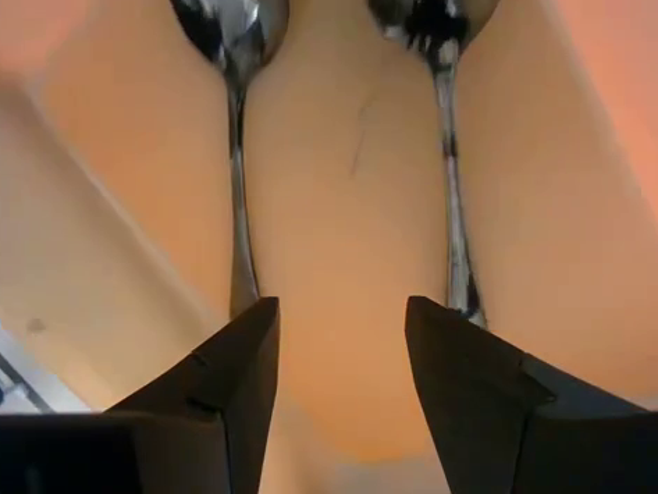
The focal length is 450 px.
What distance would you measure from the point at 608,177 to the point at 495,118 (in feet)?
0.124

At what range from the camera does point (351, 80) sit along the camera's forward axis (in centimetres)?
14.0

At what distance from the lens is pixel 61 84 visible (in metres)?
0.163

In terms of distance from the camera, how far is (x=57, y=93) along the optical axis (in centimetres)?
16.5

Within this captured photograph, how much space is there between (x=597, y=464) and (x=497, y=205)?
4.27 inches

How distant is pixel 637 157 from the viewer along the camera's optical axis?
0.133 meters

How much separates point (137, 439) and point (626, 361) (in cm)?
17.8

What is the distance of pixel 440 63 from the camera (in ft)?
0.437

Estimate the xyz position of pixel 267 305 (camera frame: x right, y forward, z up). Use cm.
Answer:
(-1.3, 9.9, -1.3)

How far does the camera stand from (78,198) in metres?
0.178

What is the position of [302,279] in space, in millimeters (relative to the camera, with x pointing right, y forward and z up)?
(-11, 178, -13)

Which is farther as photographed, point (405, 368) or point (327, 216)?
point (405, 368)

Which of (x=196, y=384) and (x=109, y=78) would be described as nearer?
(x=196, y=384)

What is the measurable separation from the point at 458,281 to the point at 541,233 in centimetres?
3.2

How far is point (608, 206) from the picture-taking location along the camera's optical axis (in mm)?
141

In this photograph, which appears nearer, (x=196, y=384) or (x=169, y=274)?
(x=196, y=384)

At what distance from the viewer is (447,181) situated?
14.8 centimetres

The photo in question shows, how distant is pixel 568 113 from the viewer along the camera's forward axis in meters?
0.132

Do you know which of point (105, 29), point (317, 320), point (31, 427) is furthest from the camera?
point (317, 320)

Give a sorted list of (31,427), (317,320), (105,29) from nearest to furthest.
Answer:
(31,427) → (105,29) → (317,320)

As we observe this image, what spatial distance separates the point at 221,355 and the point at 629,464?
0.180 feet

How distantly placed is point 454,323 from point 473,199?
0.229ft

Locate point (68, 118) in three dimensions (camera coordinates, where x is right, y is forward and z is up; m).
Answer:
(-0.100, 0.169, 0.049)
